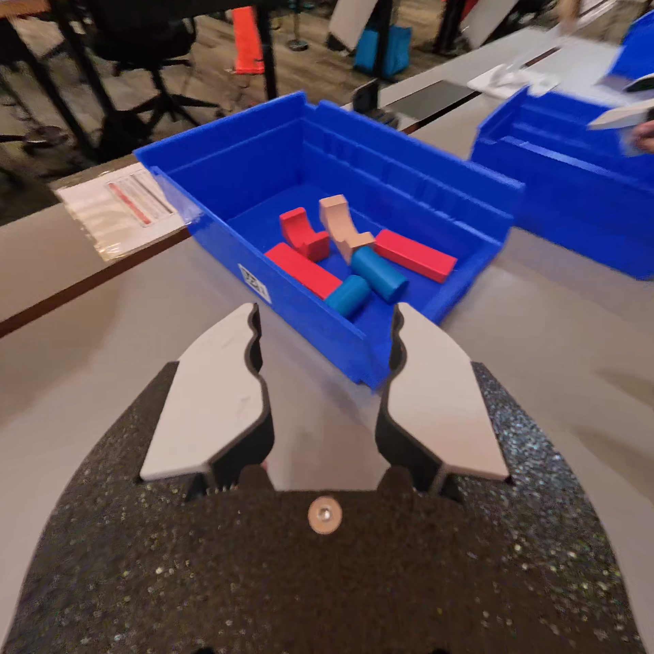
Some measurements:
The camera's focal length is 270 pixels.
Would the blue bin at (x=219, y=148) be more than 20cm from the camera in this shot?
yep
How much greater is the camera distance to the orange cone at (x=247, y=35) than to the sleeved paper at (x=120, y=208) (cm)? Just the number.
199.1
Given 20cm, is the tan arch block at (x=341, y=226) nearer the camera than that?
nope
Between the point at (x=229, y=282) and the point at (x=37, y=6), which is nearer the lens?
point at (x=229, y=282)
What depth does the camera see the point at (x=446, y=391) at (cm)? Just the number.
7.8
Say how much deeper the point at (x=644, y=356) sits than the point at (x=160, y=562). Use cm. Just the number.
22.4
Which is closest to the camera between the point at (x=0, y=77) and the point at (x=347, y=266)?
point at (x=347, y=266)
